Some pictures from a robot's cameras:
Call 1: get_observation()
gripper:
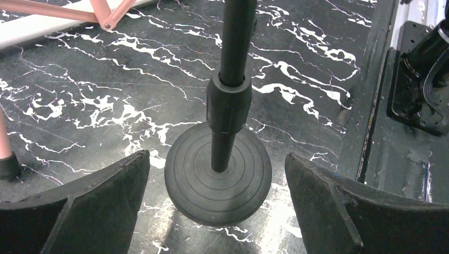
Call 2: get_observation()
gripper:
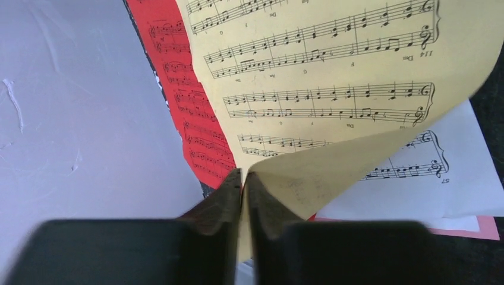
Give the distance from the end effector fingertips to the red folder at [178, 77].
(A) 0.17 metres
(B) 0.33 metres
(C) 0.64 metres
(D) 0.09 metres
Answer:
A
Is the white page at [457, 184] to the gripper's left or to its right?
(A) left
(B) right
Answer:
B
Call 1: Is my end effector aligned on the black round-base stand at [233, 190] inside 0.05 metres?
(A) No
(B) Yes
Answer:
A
